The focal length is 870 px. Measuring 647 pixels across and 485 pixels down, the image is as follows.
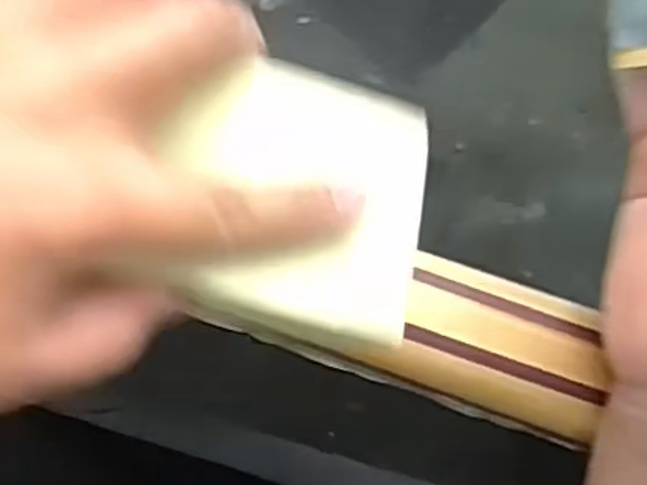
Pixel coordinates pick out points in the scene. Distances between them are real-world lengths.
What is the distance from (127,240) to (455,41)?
0.815ft

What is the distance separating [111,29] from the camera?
21.1 cm

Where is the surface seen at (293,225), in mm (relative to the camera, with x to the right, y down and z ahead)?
(-9, -4, 249)

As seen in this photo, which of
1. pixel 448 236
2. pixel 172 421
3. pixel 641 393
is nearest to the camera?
pixel 641 393

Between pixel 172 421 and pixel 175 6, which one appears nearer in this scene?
pixel 175 6

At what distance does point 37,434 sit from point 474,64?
299 mm

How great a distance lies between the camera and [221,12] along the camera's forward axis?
0.228 metres

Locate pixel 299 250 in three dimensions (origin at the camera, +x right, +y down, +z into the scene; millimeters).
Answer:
(-8, 3, 256)

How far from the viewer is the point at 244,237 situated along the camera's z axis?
0.241m

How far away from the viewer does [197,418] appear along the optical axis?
355 mm

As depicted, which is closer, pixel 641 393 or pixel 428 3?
pixel 641 393

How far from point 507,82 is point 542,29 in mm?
33

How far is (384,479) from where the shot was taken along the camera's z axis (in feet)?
1.170

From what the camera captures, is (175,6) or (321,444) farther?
(321,444)

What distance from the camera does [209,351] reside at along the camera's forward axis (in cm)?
35.8

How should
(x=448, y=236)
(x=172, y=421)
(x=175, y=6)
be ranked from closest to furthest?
(x=175, y=6)
(x=172, y=421)
(x=448, y=236)

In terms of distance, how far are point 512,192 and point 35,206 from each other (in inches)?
10.21

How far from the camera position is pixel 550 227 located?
404 mm

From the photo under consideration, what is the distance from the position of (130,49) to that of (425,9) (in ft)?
0.769

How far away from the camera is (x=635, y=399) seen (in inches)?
11.52

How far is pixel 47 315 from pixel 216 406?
157mm

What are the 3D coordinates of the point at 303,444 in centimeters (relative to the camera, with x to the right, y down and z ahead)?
(-0.9, 8.5, 36.0)

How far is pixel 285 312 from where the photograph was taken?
10.47 inches
